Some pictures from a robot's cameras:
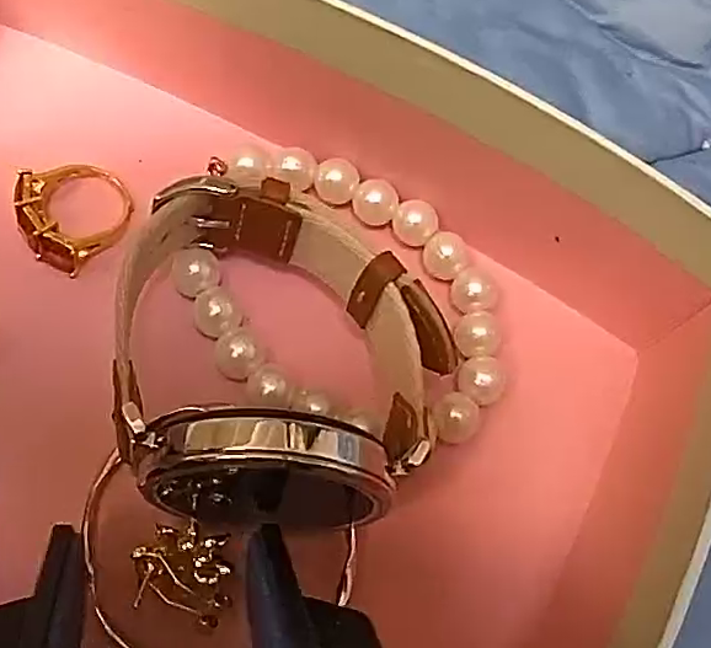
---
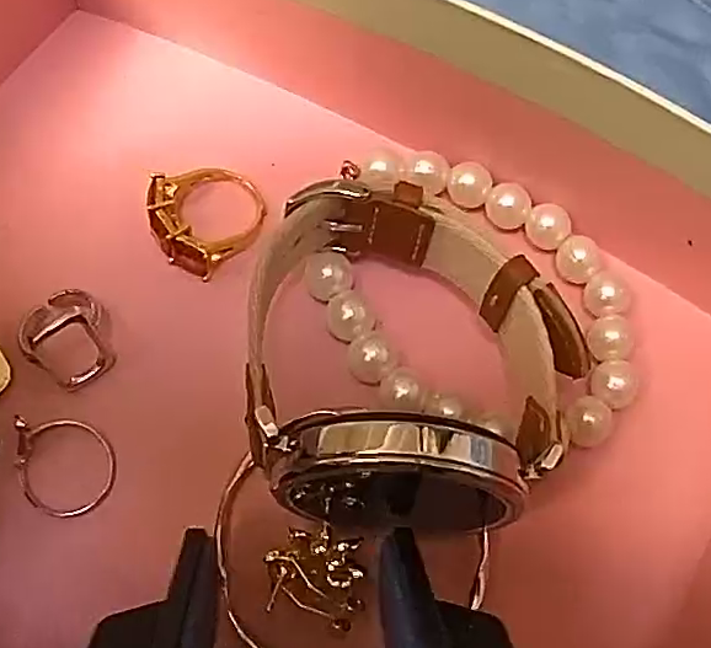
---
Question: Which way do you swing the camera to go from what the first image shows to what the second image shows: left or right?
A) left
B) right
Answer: A) left

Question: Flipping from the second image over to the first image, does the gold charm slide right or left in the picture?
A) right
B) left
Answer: B) left

